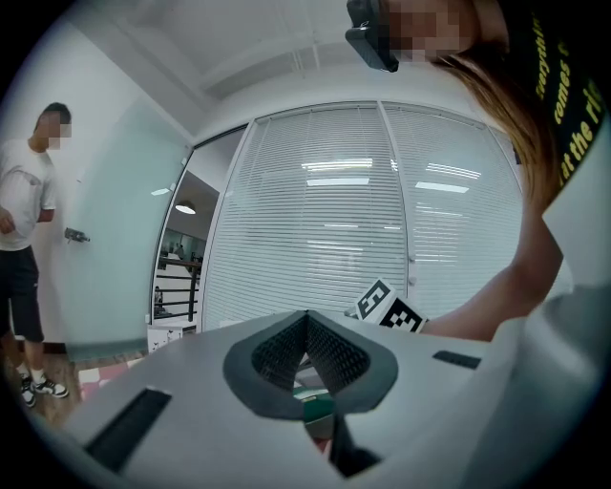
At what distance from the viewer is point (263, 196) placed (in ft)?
2.697

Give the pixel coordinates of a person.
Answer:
[23,210]

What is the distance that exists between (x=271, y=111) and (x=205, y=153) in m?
0.974

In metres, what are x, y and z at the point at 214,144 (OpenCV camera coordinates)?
(-1.024, -1.101, 1.268)

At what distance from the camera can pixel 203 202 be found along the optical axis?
266.8cm

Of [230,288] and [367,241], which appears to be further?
[230,288]

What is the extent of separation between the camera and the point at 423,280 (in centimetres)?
52.8

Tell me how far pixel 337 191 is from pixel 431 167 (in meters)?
0.595

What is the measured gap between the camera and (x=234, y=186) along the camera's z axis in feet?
2.944

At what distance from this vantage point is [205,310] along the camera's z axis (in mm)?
745

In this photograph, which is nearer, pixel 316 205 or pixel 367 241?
pixel 367 241

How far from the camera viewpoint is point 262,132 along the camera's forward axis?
1004mm

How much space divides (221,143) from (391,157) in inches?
64.62

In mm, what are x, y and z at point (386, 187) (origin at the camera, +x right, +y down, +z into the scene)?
(415, -285, 661)

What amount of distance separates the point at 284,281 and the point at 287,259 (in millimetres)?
108

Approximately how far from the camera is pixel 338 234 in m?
0.667

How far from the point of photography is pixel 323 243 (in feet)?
2.216
